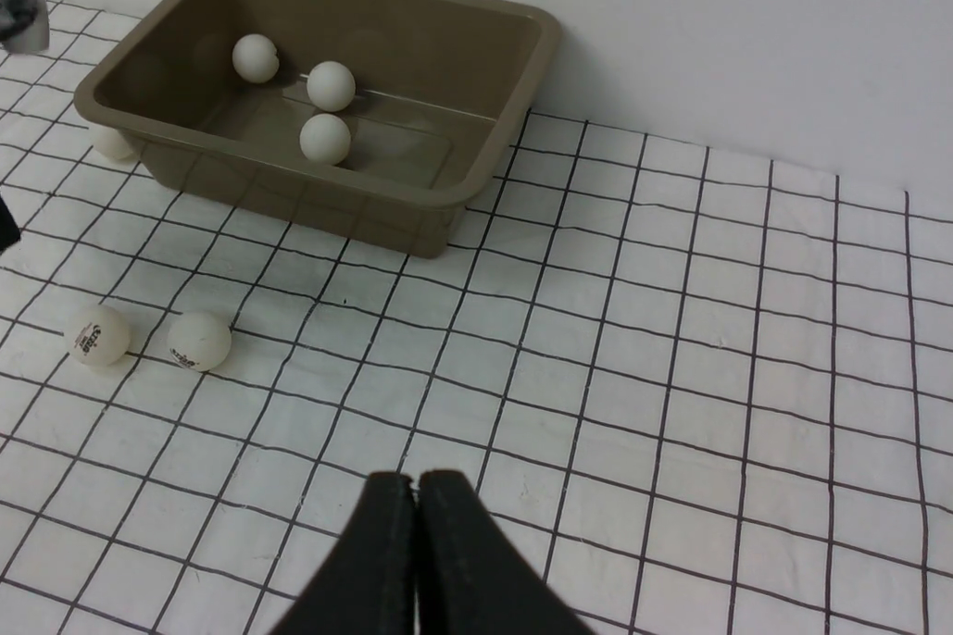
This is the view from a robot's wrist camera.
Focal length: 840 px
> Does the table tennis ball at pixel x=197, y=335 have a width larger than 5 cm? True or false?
False.
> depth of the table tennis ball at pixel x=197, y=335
52.7 cm.
